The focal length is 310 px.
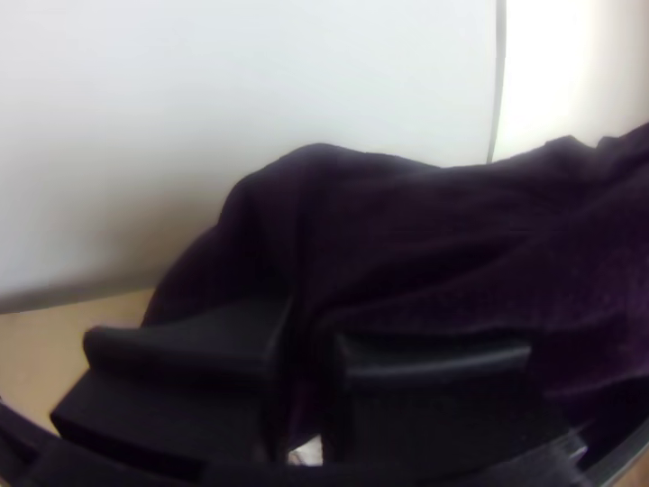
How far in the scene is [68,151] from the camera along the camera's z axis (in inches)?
12.29

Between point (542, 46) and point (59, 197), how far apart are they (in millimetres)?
866

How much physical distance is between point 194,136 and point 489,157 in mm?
511

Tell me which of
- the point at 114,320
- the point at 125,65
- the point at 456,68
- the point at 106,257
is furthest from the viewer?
the point at 106,257

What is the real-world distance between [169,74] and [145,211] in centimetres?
21.7

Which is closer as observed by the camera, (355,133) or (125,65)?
(125,65)

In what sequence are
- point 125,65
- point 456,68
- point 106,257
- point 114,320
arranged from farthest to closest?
point 106,257, point 456,68, point 114,320, point 125,65

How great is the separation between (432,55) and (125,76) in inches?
16.25

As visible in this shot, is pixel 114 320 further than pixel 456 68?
No

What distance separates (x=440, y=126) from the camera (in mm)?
445

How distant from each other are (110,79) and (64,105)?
83 millimetres

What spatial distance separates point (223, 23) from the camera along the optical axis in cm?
27.5

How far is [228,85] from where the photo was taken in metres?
0.330

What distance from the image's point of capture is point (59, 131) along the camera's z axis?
0.944 ft

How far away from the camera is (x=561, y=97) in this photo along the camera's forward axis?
0.451 m

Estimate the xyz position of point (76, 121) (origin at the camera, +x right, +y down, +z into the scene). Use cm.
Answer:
(-33.3, -15.3, 29.0)

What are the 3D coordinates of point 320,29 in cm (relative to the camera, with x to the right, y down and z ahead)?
(-0.2, -25.5, 30.8)

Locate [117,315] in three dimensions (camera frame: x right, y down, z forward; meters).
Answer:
(-0.265, 0.102, 0.330)

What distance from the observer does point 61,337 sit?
0.302 m

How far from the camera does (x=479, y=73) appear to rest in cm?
39.1

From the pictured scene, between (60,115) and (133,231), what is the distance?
0.223 m

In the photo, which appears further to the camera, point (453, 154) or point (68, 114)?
point (453, 154)

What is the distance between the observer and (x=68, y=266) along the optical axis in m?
0.445
